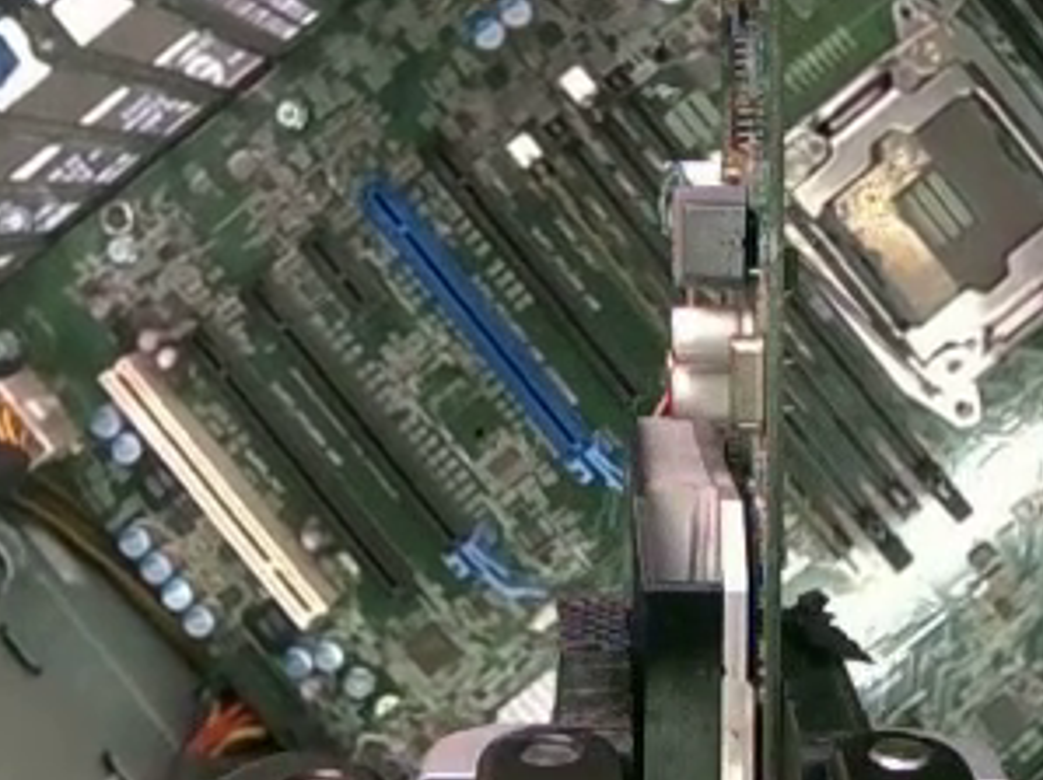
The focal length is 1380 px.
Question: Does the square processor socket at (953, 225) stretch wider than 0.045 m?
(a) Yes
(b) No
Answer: a

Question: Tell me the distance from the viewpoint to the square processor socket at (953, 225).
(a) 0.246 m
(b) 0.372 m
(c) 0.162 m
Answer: b

